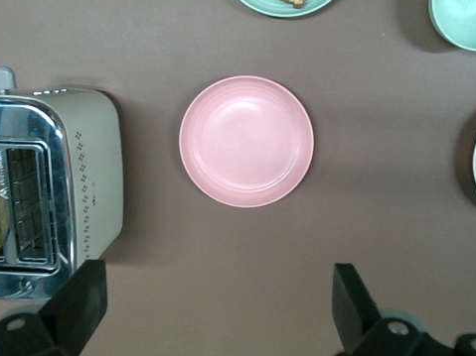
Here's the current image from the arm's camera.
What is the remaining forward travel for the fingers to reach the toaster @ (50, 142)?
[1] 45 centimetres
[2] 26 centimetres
[2] 26 centimetres
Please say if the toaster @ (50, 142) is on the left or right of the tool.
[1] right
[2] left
[2] left
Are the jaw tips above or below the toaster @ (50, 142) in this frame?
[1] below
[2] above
[1] below
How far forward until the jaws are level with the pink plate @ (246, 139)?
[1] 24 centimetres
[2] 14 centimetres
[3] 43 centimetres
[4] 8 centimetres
[3] 43 centimetres
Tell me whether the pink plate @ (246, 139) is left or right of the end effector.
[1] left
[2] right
[2] right
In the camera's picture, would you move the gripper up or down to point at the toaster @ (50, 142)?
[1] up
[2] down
[1] up
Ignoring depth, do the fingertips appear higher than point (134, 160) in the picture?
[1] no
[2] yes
[1] no
